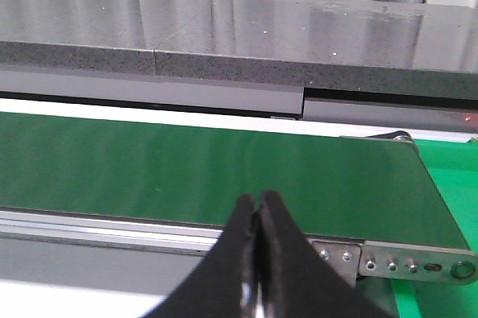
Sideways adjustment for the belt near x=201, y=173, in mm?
Left: 51 mm

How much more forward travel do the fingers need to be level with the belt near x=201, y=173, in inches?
8.1 in

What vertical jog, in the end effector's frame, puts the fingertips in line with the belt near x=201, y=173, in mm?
Down: 96 mm

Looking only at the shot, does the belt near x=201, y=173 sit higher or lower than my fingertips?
Higher

